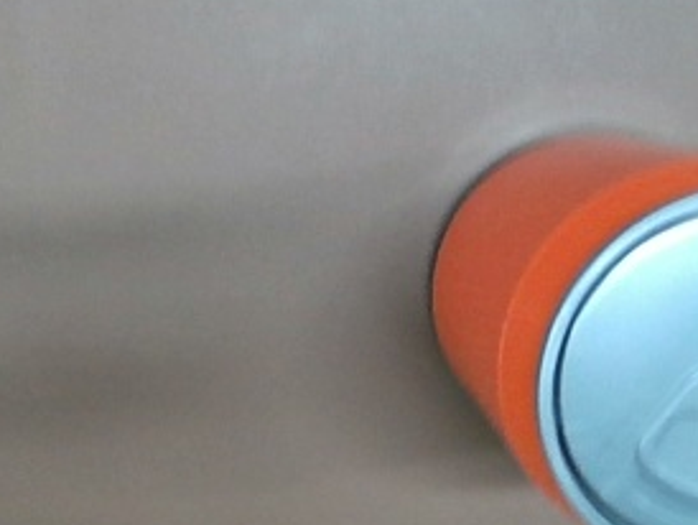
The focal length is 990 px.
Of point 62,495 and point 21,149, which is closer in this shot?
point 21,149

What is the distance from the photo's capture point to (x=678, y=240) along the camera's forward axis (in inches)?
15.75

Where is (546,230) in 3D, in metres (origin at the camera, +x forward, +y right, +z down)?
(0.447, 0.084, -0.014)

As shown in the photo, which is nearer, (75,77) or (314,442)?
(75,77)

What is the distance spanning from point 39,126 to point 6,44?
52 mm

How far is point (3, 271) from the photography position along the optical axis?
1.930 ft

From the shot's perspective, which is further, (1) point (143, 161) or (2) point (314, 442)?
(2) point (314, 442)

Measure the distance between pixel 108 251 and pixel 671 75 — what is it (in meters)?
0.345

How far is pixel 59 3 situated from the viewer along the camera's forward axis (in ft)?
1.841

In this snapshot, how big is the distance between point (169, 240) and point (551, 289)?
0.850 feet

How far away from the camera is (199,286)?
1.967ft

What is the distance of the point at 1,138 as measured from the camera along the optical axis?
0.573 m

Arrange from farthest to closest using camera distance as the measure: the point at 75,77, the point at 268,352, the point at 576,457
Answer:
the point at 268,352 → the point at 75,77 → the point at 576,457

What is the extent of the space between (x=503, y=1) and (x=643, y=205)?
214 millimetres

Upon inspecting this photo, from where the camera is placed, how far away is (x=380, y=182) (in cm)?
59.6

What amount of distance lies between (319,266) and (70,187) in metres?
0.159

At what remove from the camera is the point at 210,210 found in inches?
23.27

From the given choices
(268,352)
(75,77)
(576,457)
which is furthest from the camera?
(268,352)

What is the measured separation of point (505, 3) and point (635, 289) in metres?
0.240

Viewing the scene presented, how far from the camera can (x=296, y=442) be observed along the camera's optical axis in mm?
623

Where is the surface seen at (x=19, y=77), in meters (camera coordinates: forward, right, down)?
(0.567, -0.197, -0.111)

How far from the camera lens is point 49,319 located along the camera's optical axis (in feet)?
1.955

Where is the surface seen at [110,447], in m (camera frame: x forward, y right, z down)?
(0.614, -0.152, 0.118)
